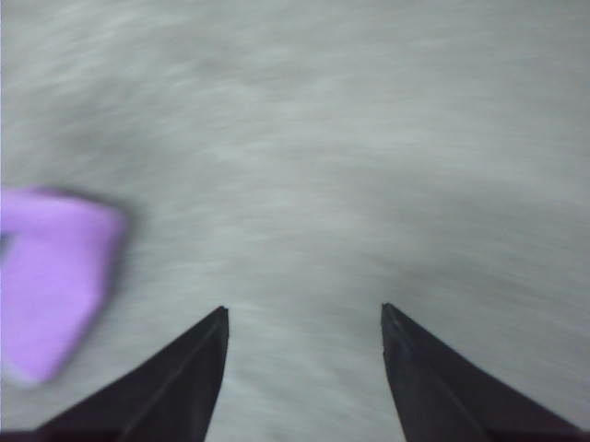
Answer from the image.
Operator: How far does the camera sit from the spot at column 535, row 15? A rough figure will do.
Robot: 35 cm
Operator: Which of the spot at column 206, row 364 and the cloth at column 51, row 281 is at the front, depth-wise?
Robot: the spot at column 206, row 364
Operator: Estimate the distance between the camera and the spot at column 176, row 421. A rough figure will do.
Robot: 8 cm
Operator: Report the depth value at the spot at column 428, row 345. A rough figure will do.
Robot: 10 cm
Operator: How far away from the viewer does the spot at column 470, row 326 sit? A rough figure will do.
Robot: 27 cm
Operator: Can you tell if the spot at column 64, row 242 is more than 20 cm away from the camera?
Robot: yes
